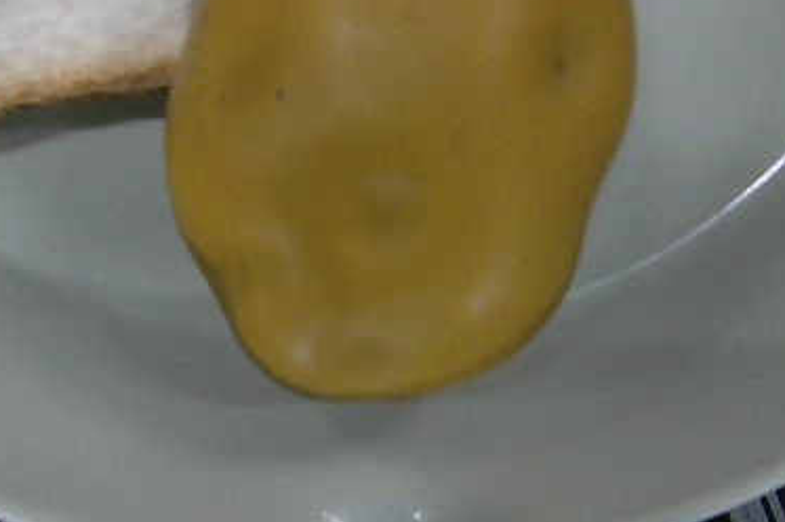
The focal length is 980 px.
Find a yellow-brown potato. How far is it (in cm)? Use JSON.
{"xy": [400, 102], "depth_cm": 12.5}
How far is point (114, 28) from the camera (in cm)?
16.2
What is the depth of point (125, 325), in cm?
18.1
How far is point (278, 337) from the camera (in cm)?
13.5
